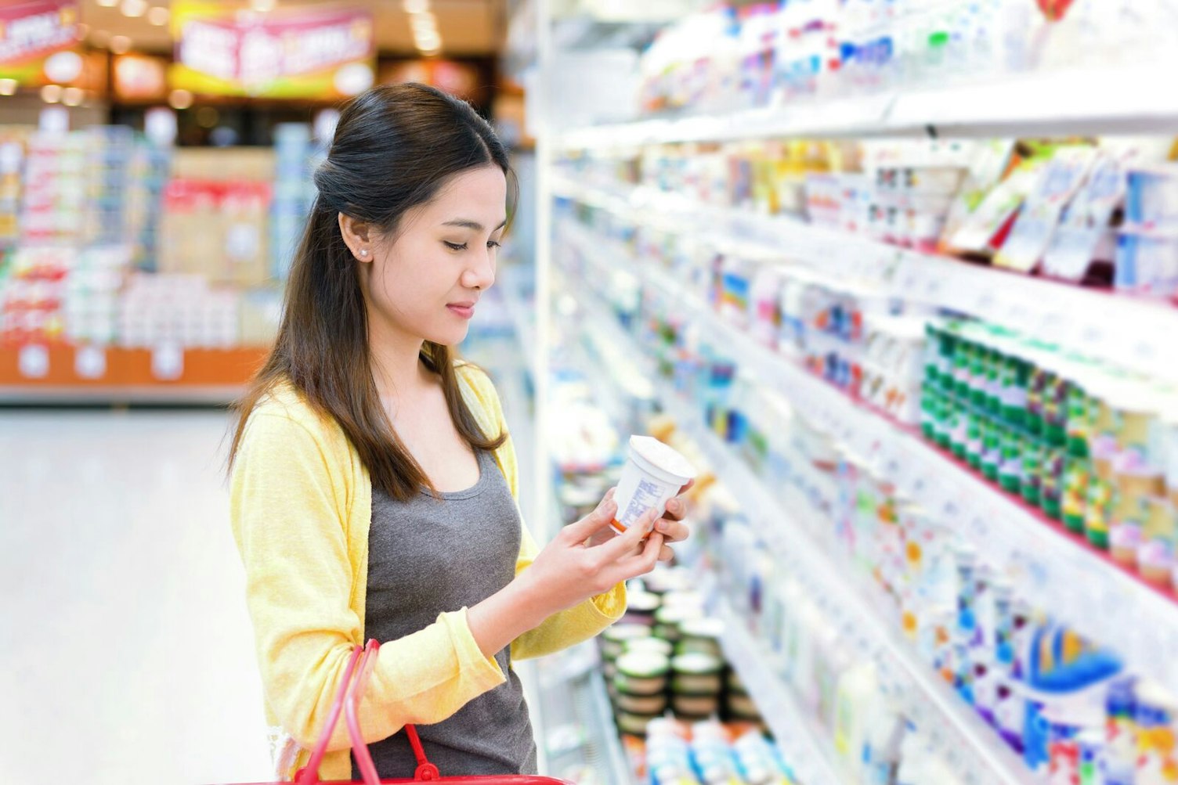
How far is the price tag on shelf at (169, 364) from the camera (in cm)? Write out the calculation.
Endpoints: (167, 343), (167, 380)
Physical size ≈ 25.7 cm
Size in the image = 380 - 343 = 37 px
Focal length ≈ 1230 px
Depth = focal length · physical size / size in the image = 1230 · 25.7 / 37 = 854.4 cm
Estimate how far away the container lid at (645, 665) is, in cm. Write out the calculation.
Endpoints: (615, 663), (669, 665)
Physical size ≈ 13.3 cm
Size in the image = √((669 - 615)² + (665 - 663)²) = 54 px
Depth = focal length · physical size / size in the image = 1230 · 13.3 / 54 = 302.9 cm
